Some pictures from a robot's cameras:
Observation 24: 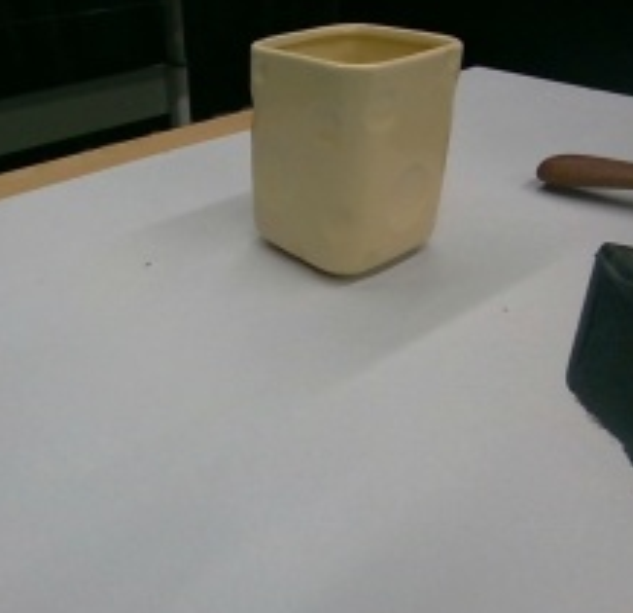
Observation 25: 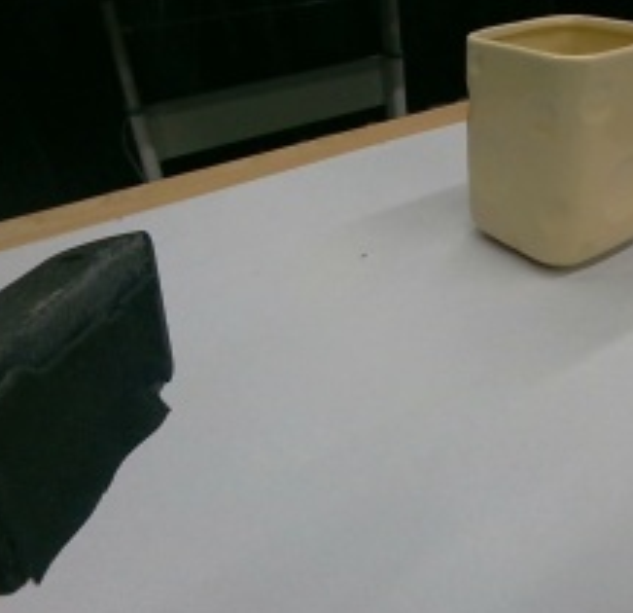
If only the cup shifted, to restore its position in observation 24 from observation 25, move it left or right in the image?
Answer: left
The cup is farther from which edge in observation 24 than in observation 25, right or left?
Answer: right
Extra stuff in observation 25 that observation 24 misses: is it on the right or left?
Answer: left
